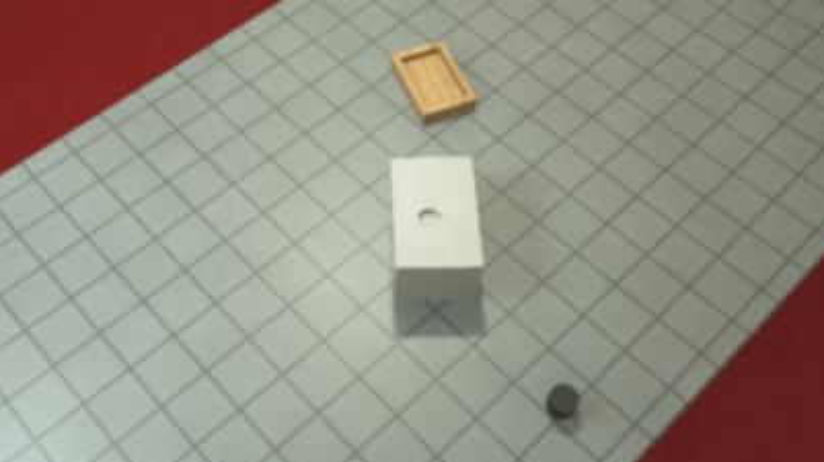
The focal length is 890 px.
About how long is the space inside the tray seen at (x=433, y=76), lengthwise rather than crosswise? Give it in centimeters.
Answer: around 6.4 cm
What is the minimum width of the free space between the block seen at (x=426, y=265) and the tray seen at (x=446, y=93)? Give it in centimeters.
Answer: around 7.3 cm
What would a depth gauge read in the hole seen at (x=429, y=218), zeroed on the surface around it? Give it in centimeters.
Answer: around 0.5 cm
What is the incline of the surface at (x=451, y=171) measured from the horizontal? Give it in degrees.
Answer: around 0 degrees
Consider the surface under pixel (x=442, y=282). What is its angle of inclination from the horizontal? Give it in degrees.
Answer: around 90 degrees
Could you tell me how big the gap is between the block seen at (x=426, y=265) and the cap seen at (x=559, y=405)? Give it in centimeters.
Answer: around 9.1 cm
